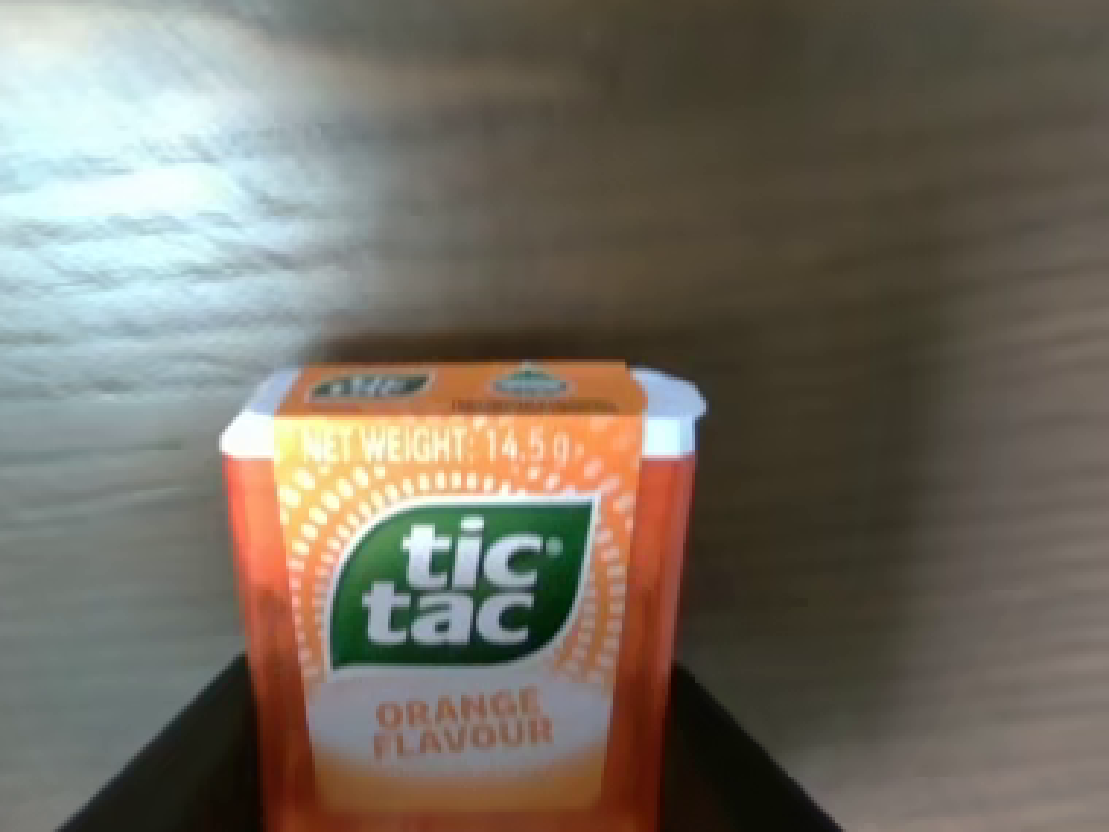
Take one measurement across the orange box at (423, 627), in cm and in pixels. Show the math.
True span ≈ 3.5 cm
Opposite edges: (246, 627), (672, 627)
Apparent span = 672 − 246 = 426 px
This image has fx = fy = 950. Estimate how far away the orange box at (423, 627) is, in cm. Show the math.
Distance = focal length × true span ÷ apparent span = 950 × 3.5 ÷ 426 = 7.8 cm
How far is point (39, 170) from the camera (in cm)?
9.6
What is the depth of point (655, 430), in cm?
7.3
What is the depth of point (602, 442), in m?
0.072
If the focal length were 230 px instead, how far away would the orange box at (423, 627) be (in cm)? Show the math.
Distance = focal length × true span ÷ apparent span = 230 × 3.5 ÷ 426 = 1.9 cm
